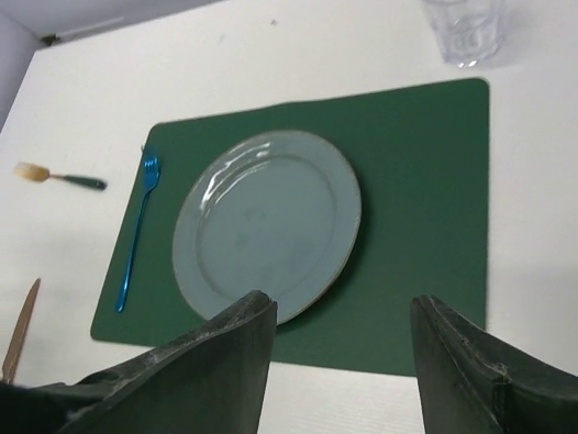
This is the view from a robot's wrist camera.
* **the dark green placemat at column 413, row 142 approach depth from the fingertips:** 0.283 m
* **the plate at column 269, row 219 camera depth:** 0.461 m
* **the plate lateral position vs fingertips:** left: 0.083 m
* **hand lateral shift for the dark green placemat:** right: 0.068 m
